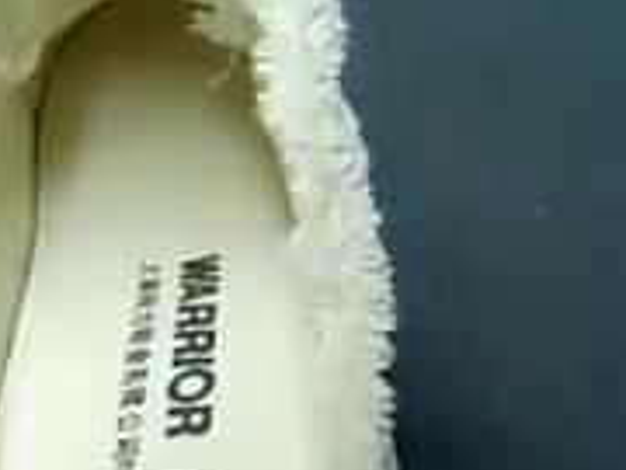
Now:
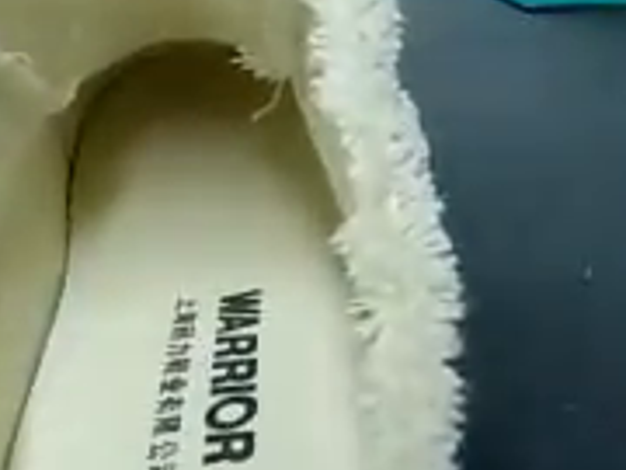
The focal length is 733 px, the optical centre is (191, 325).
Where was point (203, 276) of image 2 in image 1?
[165, 241]
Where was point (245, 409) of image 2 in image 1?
[203, 382]
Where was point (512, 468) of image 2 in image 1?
[464, 405]
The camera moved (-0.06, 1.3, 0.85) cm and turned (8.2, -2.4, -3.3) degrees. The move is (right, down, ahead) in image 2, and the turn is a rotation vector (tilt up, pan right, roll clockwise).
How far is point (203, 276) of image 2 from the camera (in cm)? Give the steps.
Same point in image 1: (165, 241)
Lens distortion: small
Corrected for the turn = (165, 241) rotated by (-8.2, 2.4, 3.3) degrees = (198, 346)
Shift in y = 346 - 276 = 70 px
Pixels from centre = 346 - 325 = 21 px
Depth = (focal length * move down - pixels from centre * move ahead) / shift = (733 * 1.3 - 21 * 0.85) / 70 = (952.9 - 17.85) / 70 = 935.05 / 70 = 13.4 cm
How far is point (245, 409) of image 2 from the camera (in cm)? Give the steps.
Same point in image 1: (203, 382)
Lens distortion: small
Corrected for the turn = (203, 382) rotated by (-8.2, 2.4, 3.3) degrees = (228, 491)
Shift in y = 491 - 409 = 82 px
Pixels from centre = 491 - 325 = 166 px
Depth = (focal length * move down - pixels from centre * move ahead) / shift = (733 * 1.3 - 166 * 0.85) / 82 = (952.9 - 141.1) / 82 = 811.8 / 82 = 9.9 cm
